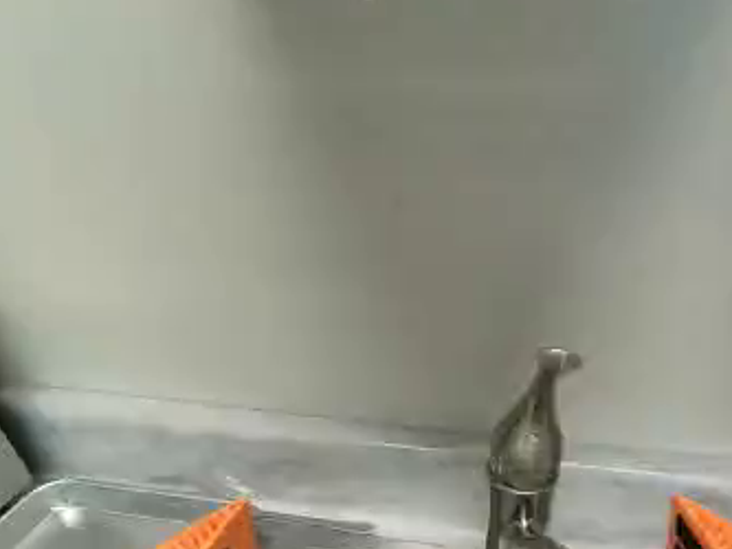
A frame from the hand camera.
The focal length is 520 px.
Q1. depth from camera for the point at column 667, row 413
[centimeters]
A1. It's about 37.6 centimeters away.

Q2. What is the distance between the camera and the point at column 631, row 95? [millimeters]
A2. About 313 millimeters.

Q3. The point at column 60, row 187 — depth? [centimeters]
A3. It's about 46.8 centimeters away.

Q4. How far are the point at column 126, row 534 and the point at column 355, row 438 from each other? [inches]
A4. Roughly 9.5 inches in a straight line.

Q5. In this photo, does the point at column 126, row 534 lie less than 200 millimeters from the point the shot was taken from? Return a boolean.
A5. false

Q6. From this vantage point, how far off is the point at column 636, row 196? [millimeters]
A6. Roughly 331 millimeters.

